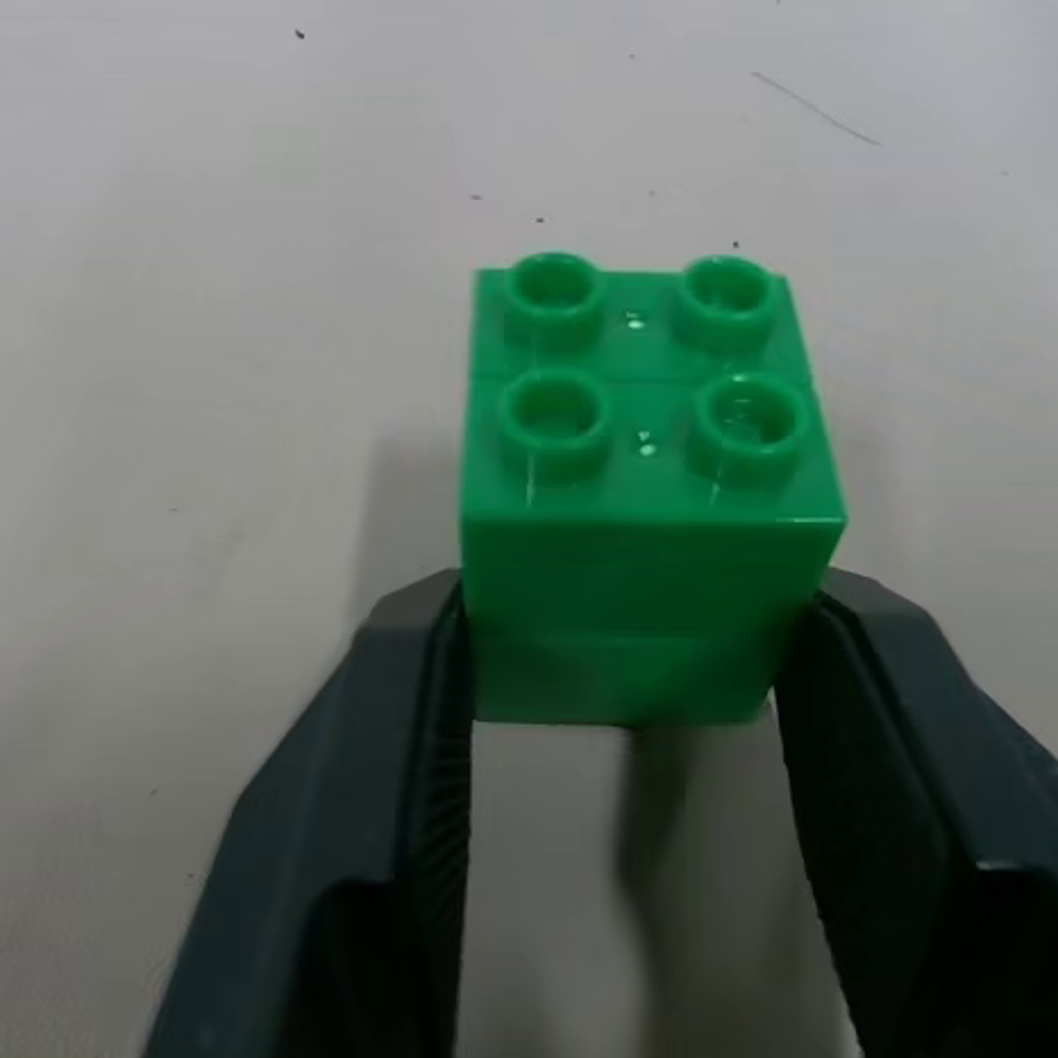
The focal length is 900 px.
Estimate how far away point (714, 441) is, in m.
0.079
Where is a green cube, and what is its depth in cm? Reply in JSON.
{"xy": [655, 516], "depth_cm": 7.9}
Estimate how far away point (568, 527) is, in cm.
8.0
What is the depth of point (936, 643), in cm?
7.5
